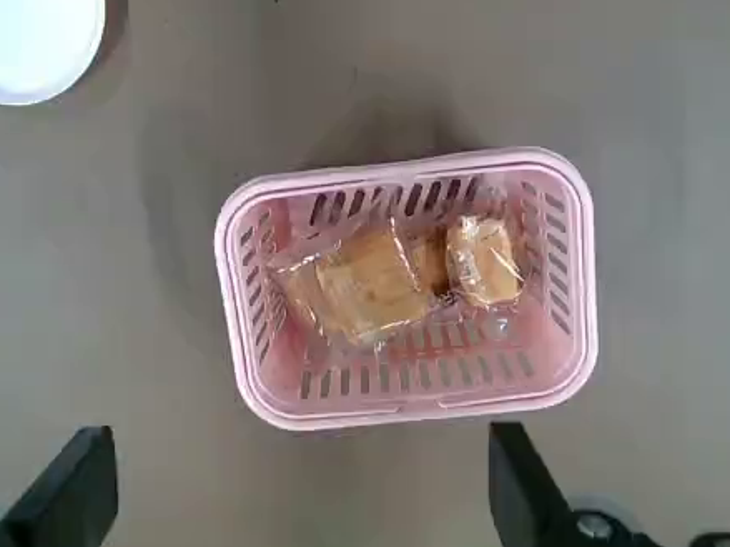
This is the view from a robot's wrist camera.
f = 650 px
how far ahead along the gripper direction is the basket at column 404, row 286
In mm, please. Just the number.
338

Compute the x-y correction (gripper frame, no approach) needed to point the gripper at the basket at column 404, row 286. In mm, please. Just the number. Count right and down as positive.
(+55, +50)

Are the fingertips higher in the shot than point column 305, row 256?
no

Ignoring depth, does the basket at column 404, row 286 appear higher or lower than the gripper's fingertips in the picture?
higher

